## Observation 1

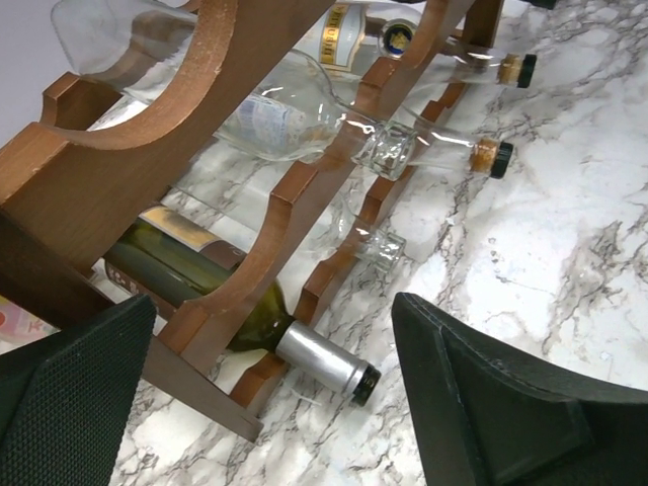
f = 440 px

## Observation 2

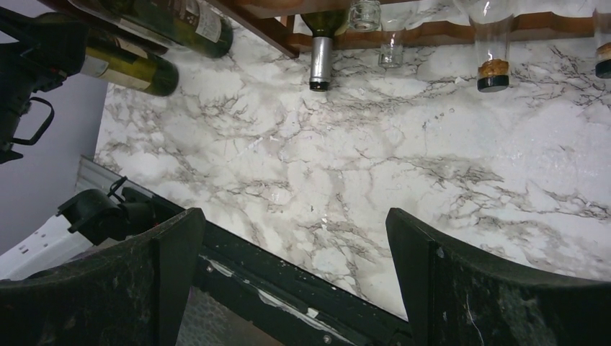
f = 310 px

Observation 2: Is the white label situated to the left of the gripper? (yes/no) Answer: Yes
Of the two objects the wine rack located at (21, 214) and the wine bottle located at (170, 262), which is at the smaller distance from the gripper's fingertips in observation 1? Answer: The wine rack
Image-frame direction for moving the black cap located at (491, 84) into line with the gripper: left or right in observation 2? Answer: Left
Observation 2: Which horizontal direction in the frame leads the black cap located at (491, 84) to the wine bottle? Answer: Left
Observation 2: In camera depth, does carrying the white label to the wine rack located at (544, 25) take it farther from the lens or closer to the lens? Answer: Closer
